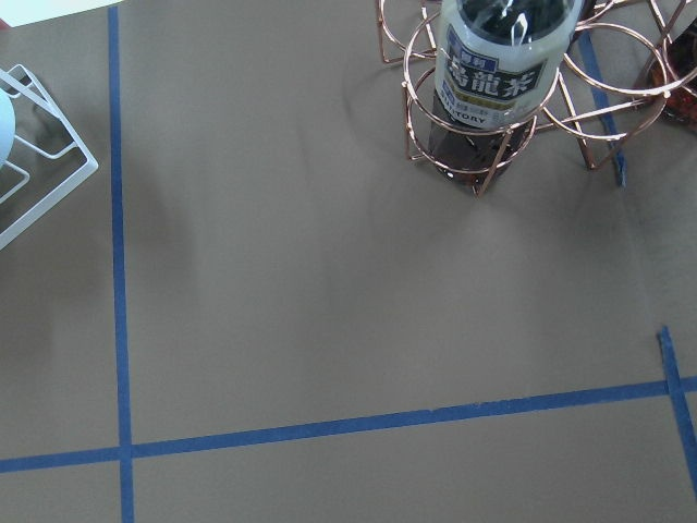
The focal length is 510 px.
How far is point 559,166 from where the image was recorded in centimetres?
38.6

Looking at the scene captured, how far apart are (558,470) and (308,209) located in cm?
26.2

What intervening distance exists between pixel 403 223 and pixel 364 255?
3.9cm

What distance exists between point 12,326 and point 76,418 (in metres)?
0.099

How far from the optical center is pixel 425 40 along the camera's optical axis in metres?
0.421

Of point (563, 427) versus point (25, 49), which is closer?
point (563, 427)

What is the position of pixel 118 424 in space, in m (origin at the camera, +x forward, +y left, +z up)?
(0.393, 0.179, -0.124)

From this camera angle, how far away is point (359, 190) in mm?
404

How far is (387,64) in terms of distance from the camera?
16.63 inches

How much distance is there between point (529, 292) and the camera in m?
0.371

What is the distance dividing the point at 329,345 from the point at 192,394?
11.3cm

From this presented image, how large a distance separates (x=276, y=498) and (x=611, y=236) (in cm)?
31.0

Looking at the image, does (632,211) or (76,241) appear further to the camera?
(76,241)

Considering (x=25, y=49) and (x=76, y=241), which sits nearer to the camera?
(x=76, y=241)

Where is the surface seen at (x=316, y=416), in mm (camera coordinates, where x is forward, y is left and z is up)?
(374, 24, -113)

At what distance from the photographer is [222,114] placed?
17.07 inches

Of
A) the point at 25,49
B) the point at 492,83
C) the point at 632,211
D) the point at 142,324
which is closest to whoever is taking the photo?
the point at 492,83

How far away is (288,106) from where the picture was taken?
1.401 ft

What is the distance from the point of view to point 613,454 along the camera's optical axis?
0.343m

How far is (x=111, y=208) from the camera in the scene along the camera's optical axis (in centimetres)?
43.0

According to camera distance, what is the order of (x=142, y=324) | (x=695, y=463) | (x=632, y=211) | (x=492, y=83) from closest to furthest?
(x=492, y=83)
(x=695, y=463)
(x=632, y=211)
(x=142, y=324)

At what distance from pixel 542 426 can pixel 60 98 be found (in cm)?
48.9

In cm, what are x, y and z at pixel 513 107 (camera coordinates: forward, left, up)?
(26.3, -8.5, 8.2)
